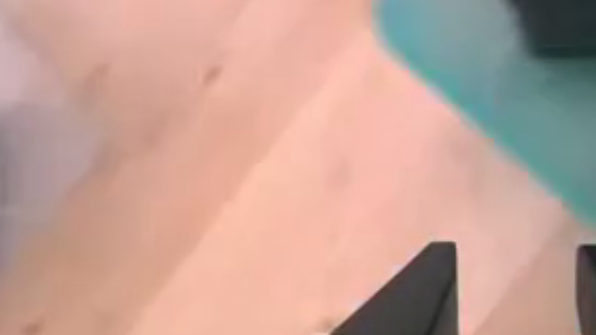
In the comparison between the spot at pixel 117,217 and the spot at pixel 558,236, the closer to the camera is the spot at pixel 558,236.
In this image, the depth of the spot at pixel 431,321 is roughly 7.7 cm.
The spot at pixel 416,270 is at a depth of 9.4 cm.
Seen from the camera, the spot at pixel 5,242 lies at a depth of 28.7 cm.
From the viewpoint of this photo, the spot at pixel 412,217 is 21.2 cm away.
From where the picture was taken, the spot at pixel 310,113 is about 23.7 cm away.
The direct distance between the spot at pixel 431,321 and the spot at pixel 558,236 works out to 12.7 cm.
